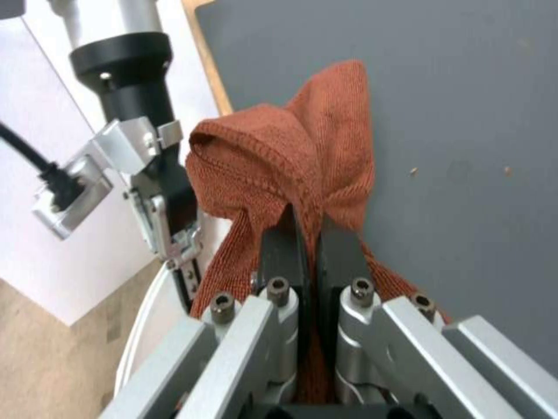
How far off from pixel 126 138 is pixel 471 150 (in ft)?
0.835

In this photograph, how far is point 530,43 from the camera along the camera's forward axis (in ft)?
0.751

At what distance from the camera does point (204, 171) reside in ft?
0.520

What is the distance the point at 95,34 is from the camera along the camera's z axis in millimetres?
216

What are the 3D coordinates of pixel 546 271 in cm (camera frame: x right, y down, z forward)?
(13.7, 2.3, 14.7)

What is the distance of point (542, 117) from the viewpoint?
0.193 meters

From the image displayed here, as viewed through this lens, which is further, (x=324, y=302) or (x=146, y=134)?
(x=146, y=134)

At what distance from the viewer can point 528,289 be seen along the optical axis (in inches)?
5.69

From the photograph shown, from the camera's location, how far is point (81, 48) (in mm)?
217

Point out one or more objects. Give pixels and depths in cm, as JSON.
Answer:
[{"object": "towel", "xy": [290, 156], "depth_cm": 12.5}]

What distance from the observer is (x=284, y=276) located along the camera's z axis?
0.094 meters

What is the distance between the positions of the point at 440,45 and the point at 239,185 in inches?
8.42

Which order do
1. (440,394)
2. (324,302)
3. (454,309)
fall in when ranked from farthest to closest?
(454,309) → (324,302) → (440,394)

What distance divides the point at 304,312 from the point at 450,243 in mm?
114

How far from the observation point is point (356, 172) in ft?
0.513

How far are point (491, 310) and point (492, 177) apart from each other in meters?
0.069

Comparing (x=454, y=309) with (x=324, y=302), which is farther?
(x=454, y=309)

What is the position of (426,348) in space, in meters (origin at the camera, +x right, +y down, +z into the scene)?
(0.034, 0.024, 0.066)
